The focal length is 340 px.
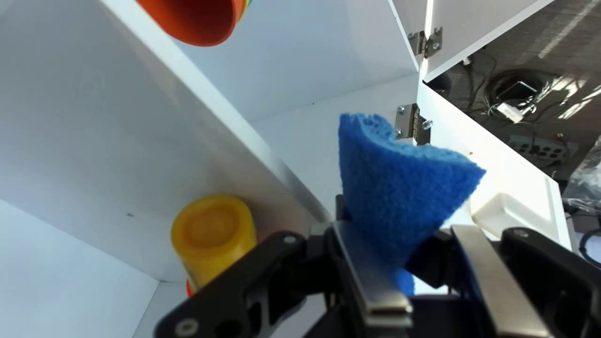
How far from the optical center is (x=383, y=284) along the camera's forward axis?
0.09 m

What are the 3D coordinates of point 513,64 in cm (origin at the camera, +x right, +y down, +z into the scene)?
(90.8, -45.9, 147.8)

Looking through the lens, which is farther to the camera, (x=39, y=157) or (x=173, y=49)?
(x=39, y=157)

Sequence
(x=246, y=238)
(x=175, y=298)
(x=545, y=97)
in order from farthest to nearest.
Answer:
1. (x=545, y=97)
2. (x=175, y=298)
3. (x=246, y=238)

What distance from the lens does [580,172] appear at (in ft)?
5.73

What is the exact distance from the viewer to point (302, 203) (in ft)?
0.53

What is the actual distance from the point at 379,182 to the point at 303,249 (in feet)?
0.12

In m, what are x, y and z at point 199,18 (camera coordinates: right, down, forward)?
(-0.076, -0.113, 0.256)

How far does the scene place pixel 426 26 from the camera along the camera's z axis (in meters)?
0.42

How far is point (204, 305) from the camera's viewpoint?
9.3 cm

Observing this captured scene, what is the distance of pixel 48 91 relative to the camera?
0.14 m

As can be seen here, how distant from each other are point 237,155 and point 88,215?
186 millimetres

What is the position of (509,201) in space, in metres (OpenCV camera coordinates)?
(0.185, 0.027, 0.308)

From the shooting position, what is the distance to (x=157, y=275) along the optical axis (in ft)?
1.20

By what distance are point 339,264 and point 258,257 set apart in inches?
1.09

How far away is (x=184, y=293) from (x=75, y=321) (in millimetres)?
95

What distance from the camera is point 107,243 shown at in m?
0.31

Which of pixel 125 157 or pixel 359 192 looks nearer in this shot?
pixel 359 192

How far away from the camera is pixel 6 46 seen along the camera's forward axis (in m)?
0.12

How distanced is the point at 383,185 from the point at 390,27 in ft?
0.88

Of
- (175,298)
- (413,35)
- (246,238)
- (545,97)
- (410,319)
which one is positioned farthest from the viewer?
(545,97)

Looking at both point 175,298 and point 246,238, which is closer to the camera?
point 246,238

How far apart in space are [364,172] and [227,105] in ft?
0.19
